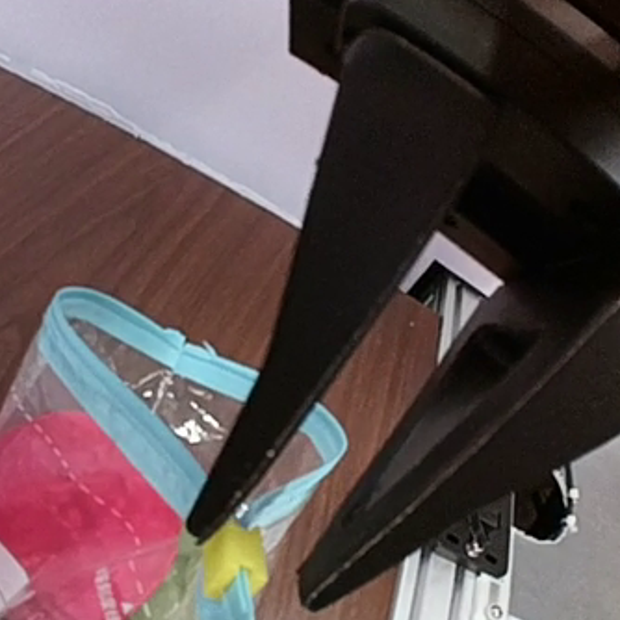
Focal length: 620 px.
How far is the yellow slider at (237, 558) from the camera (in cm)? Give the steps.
Real span ~ 1.0 cm
Endpoints: (203, 560), (264, 557)
Span in pixels = sqrt((264 - 203)**2 + (560 - 557)**2) = 61 px
Distance = focal length * real span / span in pixels = 620 * 1.0 / 61 = 10.2 cm
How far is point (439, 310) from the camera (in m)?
0.588
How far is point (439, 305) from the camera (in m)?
0.589
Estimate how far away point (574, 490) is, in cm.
46.4
